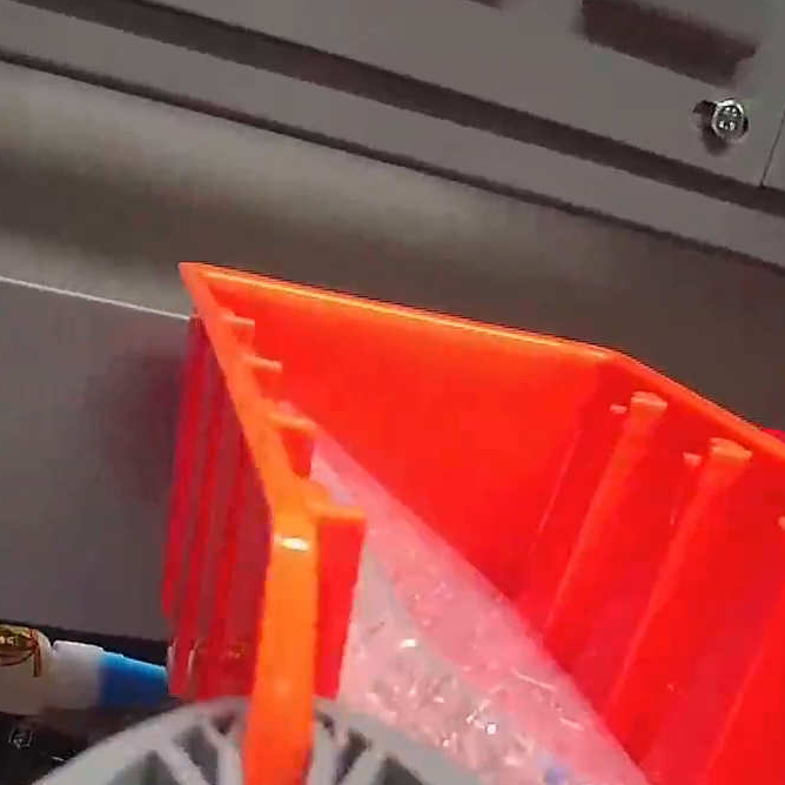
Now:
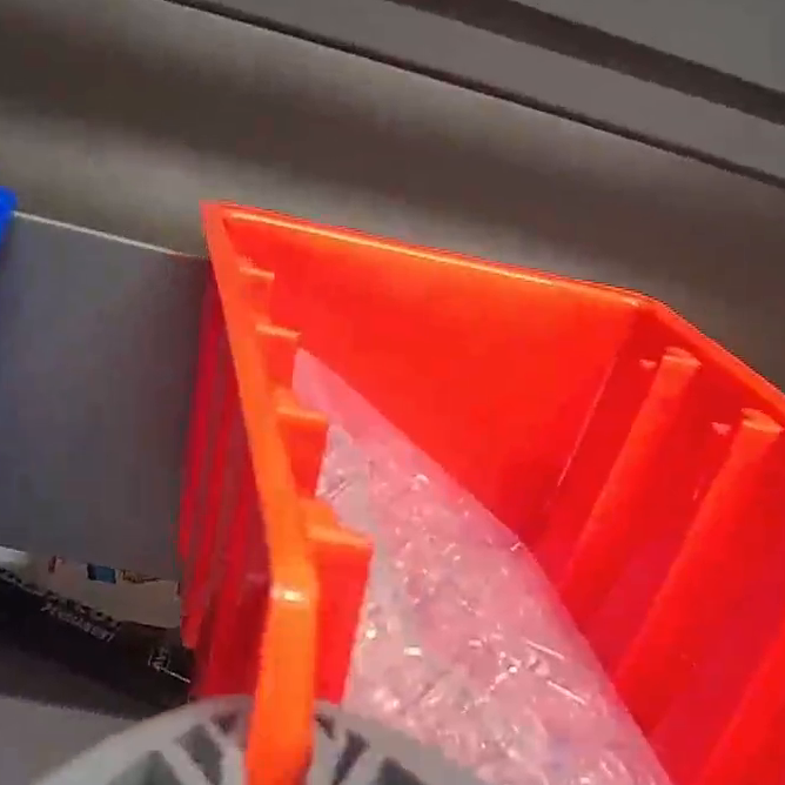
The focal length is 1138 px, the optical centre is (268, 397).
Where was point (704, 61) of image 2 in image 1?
[488, 98]
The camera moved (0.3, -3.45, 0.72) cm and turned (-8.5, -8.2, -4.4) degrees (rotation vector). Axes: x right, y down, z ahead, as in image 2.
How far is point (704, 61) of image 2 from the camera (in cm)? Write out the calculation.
In image 1: (488, 98)
Lens distortion: too large to triangulate
Depth ≈ 25.6 cm
